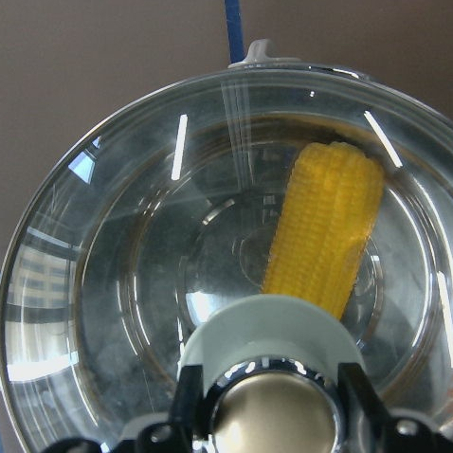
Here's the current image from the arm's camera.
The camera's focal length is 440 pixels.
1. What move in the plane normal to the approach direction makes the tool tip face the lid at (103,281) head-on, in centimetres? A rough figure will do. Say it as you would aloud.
Left: eight centimetres and up: two centimetres
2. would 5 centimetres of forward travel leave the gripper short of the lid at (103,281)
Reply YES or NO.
YES
